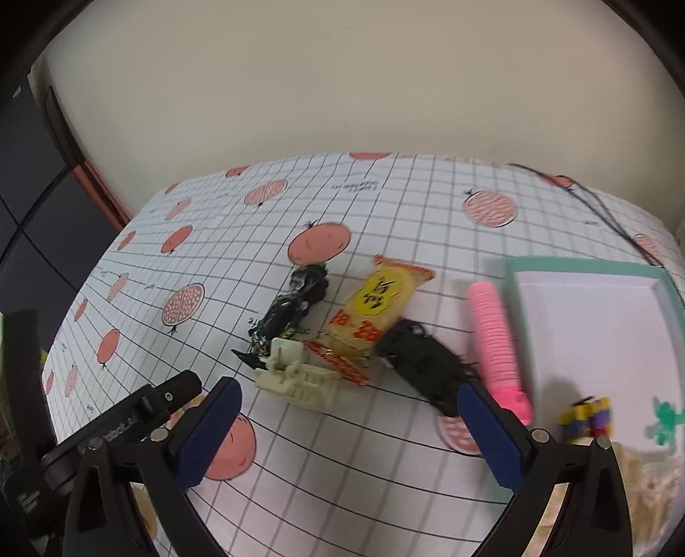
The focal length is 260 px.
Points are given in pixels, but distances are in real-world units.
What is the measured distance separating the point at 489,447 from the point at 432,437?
8.3 cm

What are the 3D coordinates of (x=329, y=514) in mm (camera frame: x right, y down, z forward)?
(-12, 138, 131)

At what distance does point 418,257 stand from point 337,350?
0.116 metres

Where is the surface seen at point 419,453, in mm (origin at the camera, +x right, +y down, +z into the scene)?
(46, 95, 144)

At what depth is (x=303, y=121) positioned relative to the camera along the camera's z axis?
1.325 feet

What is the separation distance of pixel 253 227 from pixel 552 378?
36.1 cm

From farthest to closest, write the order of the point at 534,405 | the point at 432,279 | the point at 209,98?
the point at 209,98, the point at 432,279, the point at 534,405

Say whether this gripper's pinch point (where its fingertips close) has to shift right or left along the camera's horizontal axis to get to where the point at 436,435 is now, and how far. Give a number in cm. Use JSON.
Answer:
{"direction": "right", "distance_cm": 5.7}

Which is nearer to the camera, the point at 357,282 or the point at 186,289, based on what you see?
the point at 357,282

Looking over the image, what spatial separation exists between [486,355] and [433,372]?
36 millimetres

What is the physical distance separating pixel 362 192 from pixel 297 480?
1.023 feet

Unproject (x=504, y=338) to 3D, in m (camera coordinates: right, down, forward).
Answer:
(0.102, 0.023, 0.148)

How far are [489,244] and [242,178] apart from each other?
1.452 ft

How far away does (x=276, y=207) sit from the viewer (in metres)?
0.341

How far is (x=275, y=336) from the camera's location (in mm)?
190

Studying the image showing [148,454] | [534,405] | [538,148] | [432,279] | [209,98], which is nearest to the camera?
[148,454]

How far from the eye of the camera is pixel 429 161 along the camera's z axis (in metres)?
0.328

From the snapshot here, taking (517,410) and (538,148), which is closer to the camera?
(517,410)

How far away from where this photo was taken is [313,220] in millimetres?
300

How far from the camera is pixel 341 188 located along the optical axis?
0.330 meters

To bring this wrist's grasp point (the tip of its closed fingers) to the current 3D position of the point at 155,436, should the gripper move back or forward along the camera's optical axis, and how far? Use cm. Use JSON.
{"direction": "back", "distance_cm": 7.0}

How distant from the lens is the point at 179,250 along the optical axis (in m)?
0.354

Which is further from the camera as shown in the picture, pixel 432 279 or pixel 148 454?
pixel 432 279

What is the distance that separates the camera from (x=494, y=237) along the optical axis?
22.7cm

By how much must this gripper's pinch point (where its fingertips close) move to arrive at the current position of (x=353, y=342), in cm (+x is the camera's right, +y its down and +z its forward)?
(0.4, -1.0, 4.4)

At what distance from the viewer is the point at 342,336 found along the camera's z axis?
0.178m

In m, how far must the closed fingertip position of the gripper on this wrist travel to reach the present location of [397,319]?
0.067
